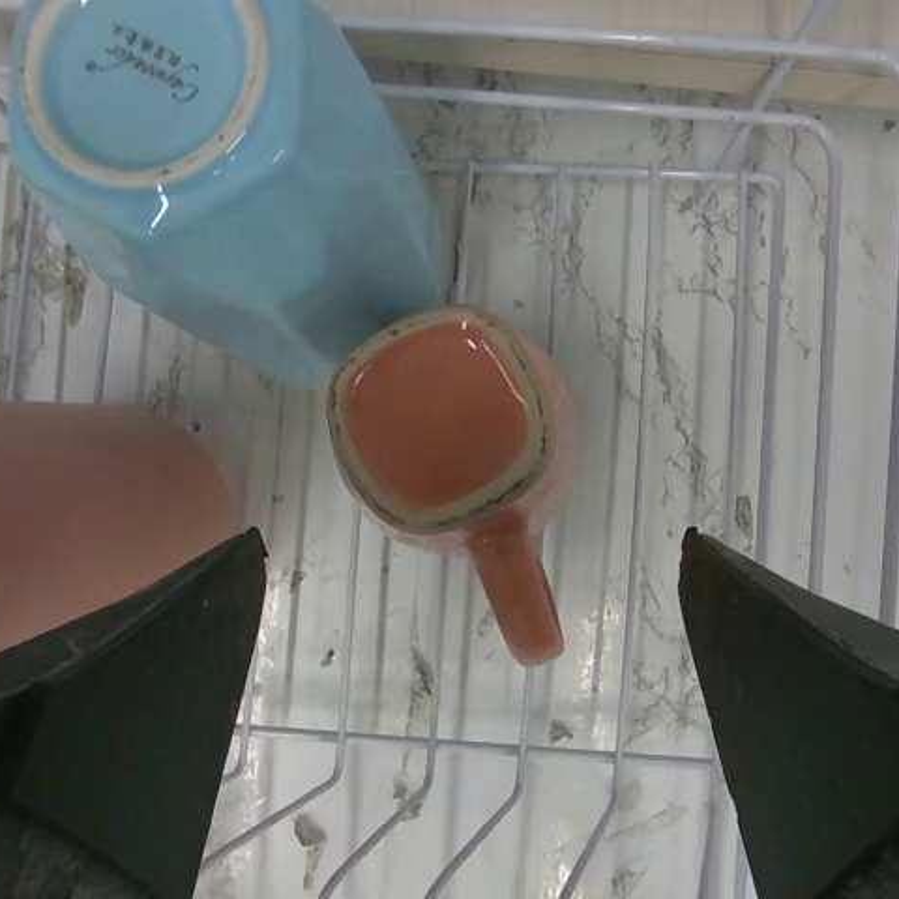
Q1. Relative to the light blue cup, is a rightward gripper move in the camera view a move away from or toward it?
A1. away from

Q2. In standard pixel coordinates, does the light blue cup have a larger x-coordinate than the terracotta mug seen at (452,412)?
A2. no

